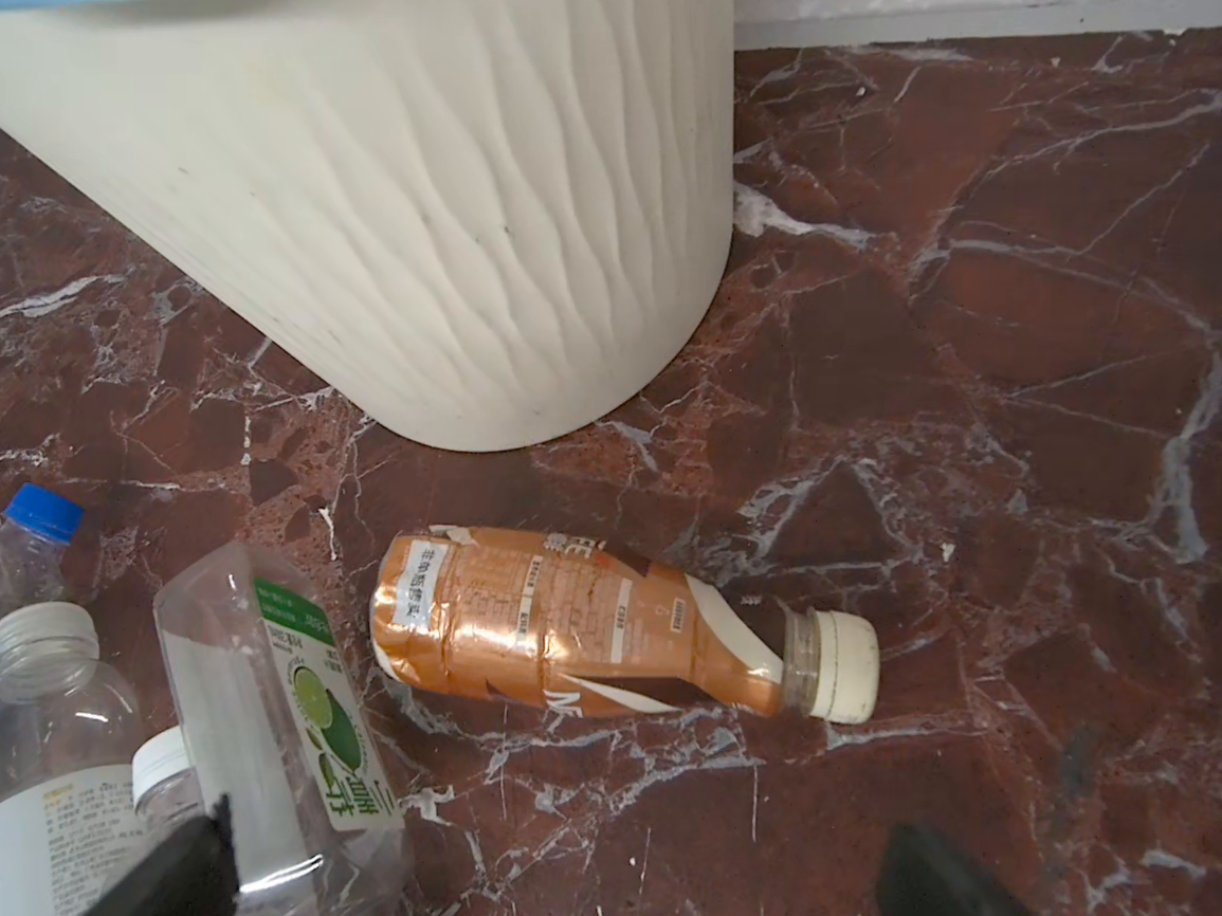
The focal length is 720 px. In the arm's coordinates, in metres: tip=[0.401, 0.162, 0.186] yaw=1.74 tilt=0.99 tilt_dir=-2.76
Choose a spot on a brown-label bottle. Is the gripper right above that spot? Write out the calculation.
Brown-label bottle: pixel (521, 616)
Spot straight below the gripper: (696, 848)
Offset right in the image: about -0.043 m
Offset up in the image: about 0.063 m
Image right, in the arm's axes = (cos(yaw), sin(yaw)) = (cos(1.74), sin(1.74)) = (-0.168, 0.986)
Image up, in the arm's axes = (-sin(yaw), cos(yaw)) = (-0.986, -0.168)
Move = offset right * image right + offset up * image up = -0.043 * (-0.168, 0.986) + 0.063 * (-0.986, -0.168) = (-0.055, -0.053) m
Target = tip + move = (0.401, 0.162) + (-0.055, -0.053) = (0.346, 0.109) m
Distance to move = sqrt((-0.055)^2 + (-0.053)^2) = 0.076 m
Lined up (within 0.02 m)? 0.076 >= 0.02, so no
